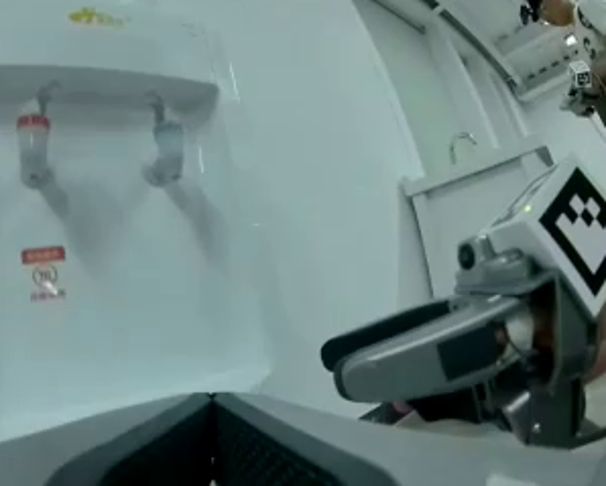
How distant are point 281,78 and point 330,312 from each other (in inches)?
28.67

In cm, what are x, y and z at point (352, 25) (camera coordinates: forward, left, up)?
(137.0, -30.4, 104.7)

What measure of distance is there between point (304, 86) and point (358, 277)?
641mm

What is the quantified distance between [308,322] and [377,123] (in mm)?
849

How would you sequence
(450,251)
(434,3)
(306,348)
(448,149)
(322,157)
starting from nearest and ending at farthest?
1. (306,348)
2. (322,157)
3. (450,251)
4. (448,149)
5. (434,3)

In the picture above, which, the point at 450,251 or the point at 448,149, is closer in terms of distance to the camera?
the point at 450,251

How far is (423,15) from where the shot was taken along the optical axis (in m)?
2.425

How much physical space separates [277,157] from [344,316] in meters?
0.473

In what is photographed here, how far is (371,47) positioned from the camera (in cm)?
141.2

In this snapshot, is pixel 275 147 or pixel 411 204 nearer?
pixel 275 147

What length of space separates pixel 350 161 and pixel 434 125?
3.960ft

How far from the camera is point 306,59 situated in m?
1.040

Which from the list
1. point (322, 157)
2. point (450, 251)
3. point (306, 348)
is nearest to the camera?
point (306, 348)

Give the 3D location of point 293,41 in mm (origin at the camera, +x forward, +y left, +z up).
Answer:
(1028, -6, 735)

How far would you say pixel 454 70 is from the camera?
2442 millimetres

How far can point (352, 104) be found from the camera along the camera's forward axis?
3.742 feet

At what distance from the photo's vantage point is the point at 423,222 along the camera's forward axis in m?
1.203

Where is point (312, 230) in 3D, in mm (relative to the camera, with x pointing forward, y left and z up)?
(855, -26, 33)

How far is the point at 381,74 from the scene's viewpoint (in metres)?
1.382

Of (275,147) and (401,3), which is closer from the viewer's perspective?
(275,147)

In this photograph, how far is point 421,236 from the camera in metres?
1.218

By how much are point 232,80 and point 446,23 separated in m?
3.020

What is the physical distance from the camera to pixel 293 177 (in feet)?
2.799
